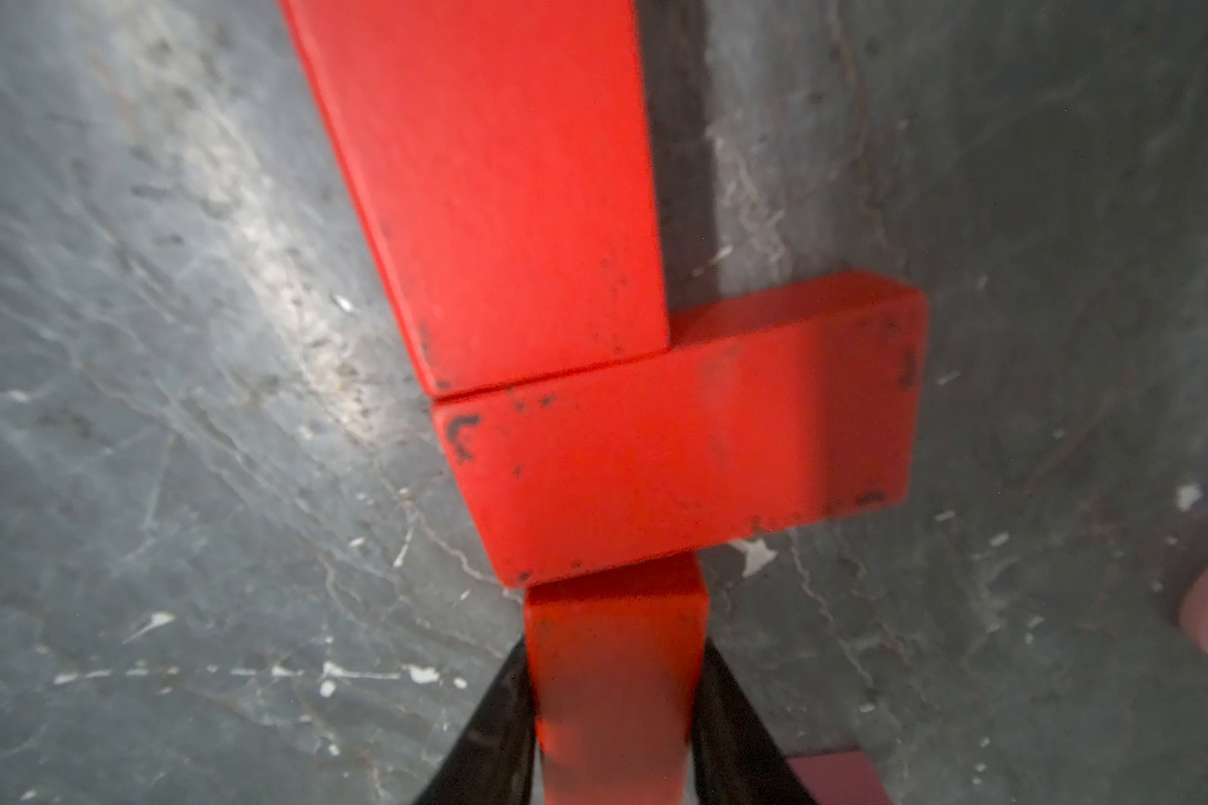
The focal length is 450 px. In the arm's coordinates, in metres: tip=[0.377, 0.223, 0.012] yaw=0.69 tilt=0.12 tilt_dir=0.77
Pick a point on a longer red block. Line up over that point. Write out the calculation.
Longer red block: pixel (615, 627)
Spot straight below the gripper: (623, 660)
Offset right in the picture ≈ -0.003 m
Offset up in the picture ≈ 0.025 m
Picture right, in the arm's axes = (cos(yaw), sin(yaw)) = (cos(0.69), sin(0.69)) = (0.771, 0.637)
Picture up, in the arm's axes = (-sin(yaw), cos(yaw)) = (-0.637, 0.771)
Move = offset right × picture right + offset up × picture up = -0.003 × (0.771, 0.637) + 0.025 × (-0.637, 0.771) = (-0.018, 0.017) m
New position = tip + move = (0.377, 0.223) + (-0.018, 0.017) = (0.359, 0.240) m
Length of the move = √((-0.018)² + 0.017²) = 0.025 m
Lined up to begin with (within 0.02 m)? 0.025 ≥ 0.02, so no
